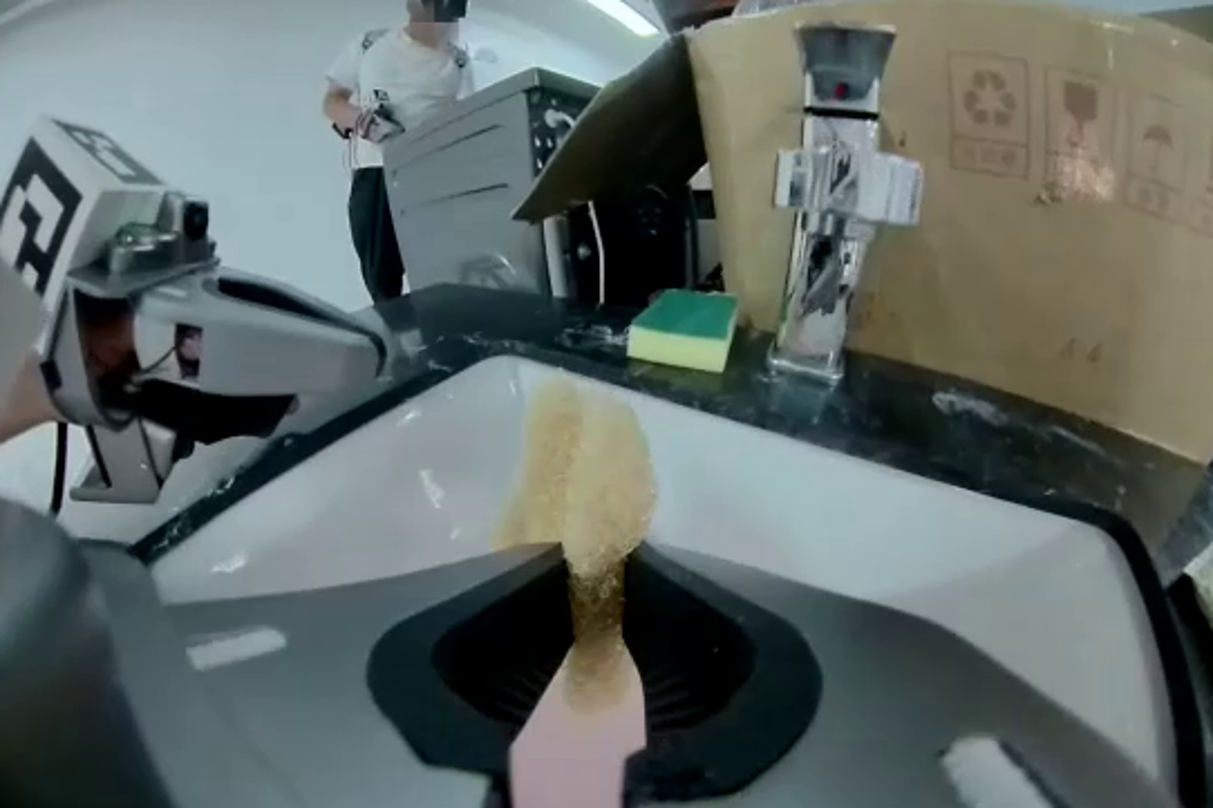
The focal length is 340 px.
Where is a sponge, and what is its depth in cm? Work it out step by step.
Position in the image: (683, 330)
Edge pixels: (636, 319), (731, 335)
Size in the image = sqrt((731 - 636)^2 + (335 - 319)^2) = 96 px
Real size: about 6.0 cm
Depth = focal length * real size / size in the image = 340 * 6.0 / 96 = 21.2 cm
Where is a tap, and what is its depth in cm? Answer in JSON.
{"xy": [844, 186], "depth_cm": 13.4}
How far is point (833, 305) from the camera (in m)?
0.162
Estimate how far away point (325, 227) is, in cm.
138.5
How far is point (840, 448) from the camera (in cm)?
14.9
